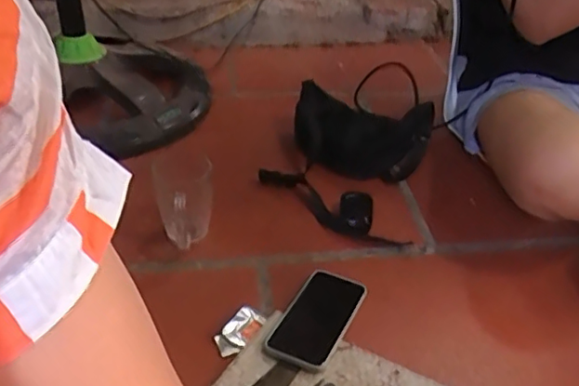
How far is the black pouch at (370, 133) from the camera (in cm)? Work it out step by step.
Opposite edges: (294, 120), (427, 145)
True size ≈ 24.2 cm
Apparent size = √((427 - 294)² + (145 - 120)²) = 135 px
Focal length ≈ 590 px
Depth = focal length × true size / apparent size = 590 × 24.2 / 135 = 105.8 cm
